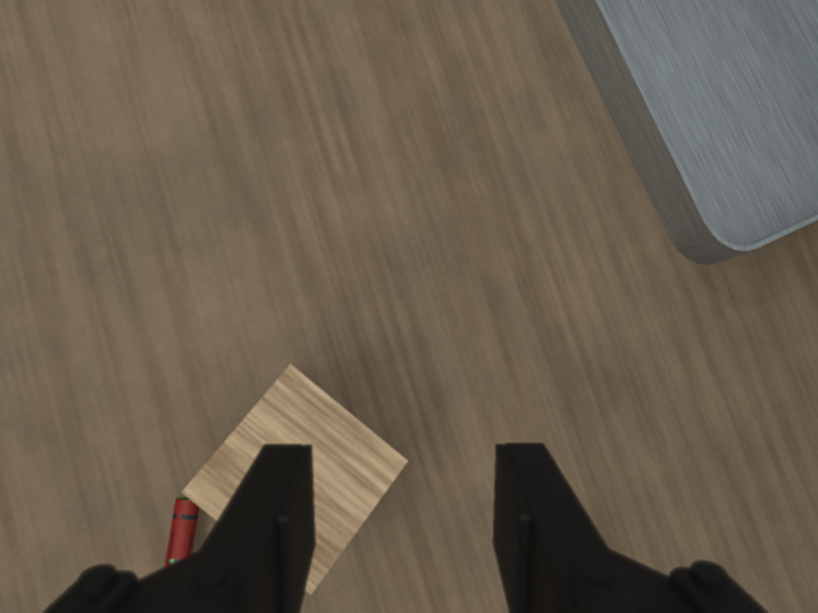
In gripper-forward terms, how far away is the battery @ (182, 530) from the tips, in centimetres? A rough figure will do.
Around 13 cm to go.
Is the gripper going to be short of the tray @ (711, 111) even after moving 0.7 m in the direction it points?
No
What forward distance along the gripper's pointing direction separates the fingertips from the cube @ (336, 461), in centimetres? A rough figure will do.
Still 11 cm.
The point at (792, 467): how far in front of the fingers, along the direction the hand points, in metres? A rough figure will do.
Roughly 0.23 m.
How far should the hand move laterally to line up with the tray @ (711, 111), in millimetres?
Best guess: 197 mm right.
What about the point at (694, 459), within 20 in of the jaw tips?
Yes
